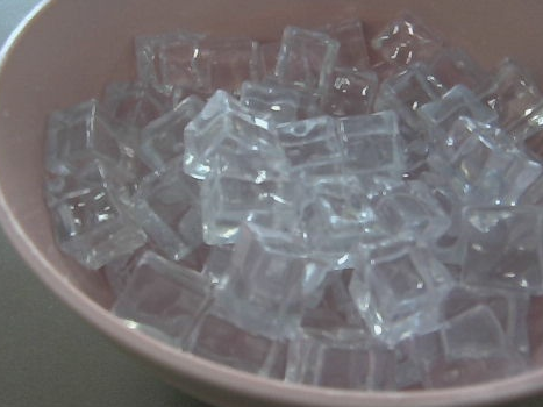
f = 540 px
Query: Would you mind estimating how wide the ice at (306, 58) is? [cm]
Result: Best guess: 2.3 centimetres.
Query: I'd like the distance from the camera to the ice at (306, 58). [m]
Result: Maybe 0.233 metres.
